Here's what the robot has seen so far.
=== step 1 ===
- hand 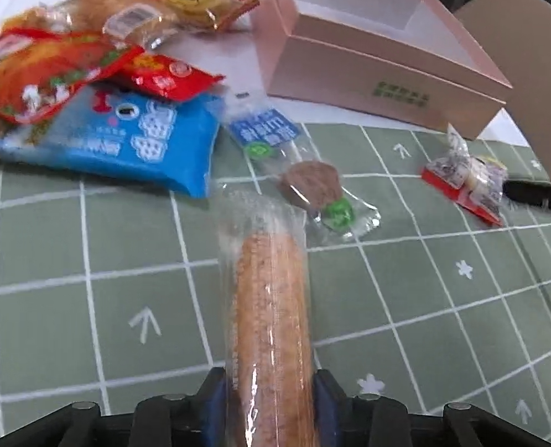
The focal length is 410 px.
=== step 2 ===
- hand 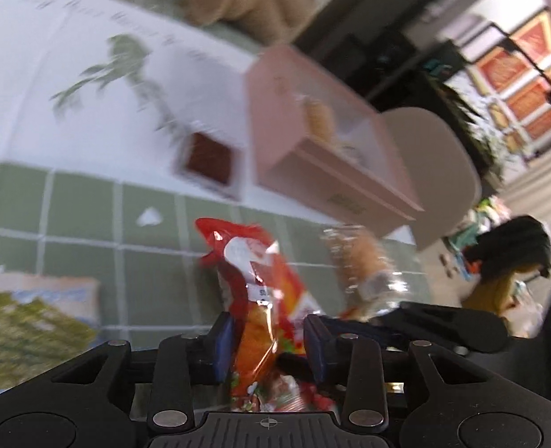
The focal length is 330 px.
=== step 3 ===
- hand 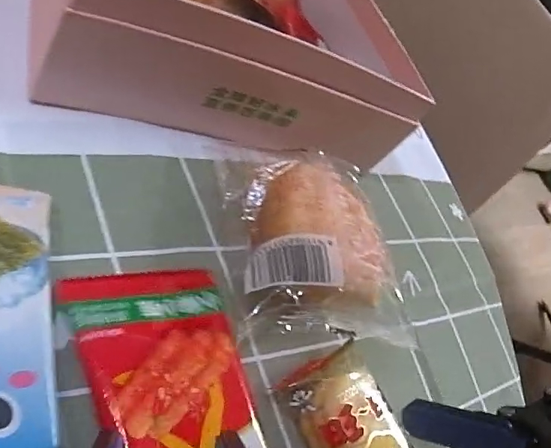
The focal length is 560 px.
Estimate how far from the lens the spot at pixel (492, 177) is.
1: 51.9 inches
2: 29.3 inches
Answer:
2
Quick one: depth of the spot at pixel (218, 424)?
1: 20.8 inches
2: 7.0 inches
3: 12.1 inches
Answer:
2
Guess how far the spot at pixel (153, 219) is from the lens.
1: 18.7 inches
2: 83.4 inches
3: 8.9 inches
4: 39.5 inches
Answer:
3
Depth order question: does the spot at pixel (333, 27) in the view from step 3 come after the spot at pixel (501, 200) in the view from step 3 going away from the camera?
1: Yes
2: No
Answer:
2
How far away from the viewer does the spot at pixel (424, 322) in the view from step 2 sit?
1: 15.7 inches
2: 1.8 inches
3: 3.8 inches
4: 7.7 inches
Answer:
4
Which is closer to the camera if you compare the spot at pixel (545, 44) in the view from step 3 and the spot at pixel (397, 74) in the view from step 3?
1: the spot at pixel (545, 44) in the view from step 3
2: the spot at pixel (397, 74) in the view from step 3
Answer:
2
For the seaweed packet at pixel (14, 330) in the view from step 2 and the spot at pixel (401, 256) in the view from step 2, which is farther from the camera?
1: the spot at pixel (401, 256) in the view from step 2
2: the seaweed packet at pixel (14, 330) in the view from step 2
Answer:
1
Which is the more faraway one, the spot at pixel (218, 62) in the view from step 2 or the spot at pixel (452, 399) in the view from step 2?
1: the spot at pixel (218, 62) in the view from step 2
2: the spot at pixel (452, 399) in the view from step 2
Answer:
1
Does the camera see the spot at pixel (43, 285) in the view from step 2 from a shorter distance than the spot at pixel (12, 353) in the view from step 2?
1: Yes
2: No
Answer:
2
